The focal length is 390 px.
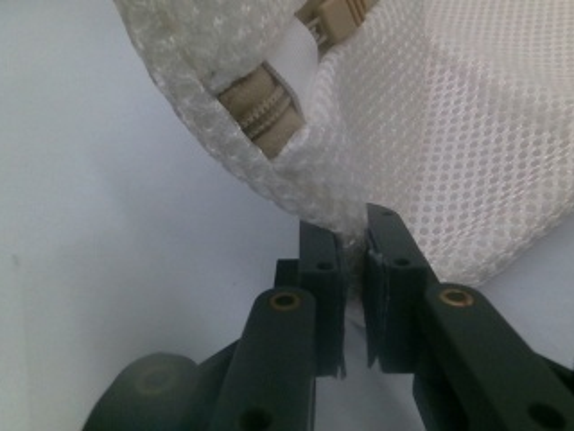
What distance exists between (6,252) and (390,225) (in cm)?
14.9

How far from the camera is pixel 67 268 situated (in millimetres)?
150

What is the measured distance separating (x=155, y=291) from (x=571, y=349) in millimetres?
136

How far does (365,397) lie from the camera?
11.3cm

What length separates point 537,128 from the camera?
0.431 ft

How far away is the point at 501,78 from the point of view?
152 millimetres

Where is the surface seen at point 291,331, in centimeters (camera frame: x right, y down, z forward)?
(0.1, 1.8, 6.2)

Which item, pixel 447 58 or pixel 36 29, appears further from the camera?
pixel 36 29

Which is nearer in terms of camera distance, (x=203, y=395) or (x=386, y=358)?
(x=203, y=395)

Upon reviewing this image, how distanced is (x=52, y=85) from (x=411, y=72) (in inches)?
7.02

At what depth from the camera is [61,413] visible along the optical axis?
4.84 inches

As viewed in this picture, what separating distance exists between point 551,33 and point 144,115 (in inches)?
7.66

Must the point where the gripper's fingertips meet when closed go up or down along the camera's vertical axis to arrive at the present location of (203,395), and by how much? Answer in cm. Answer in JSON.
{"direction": "down", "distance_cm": 1.9}

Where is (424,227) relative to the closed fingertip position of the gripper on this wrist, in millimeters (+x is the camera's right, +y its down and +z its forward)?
(27, -3, 8)

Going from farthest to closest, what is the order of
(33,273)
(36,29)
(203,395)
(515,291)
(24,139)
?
(36,29) → (24,139) → (33,273) → (515,291) → (203,395)

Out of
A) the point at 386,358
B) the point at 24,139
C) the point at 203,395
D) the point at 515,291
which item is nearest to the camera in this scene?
the point at 203,395

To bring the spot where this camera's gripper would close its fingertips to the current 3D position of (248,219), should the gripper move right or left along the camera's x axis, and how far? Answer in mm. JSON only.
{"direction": "left", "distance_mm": 30}

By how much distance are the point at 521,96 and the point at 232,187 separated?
11.7 cm

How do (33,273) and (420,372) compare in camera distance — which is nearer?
(420,372)

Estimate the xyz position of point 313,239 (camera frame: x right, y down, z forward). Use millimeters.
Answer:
(6, 5, 88)

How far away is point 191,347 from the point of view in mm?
128

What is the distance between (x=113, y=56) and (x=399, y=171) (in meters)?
0.169

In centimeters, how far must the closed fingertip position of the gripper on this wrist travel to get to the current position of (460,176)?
5.1

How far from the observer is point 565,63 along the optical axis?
0.522ft

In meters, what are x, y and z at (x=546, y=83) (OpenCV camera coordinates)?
(0.103, -0.052, 0.147)

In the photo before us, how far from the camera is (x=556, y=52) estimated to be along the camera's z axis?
164 mm

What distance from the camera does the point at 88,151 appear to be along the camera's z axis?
179 mm
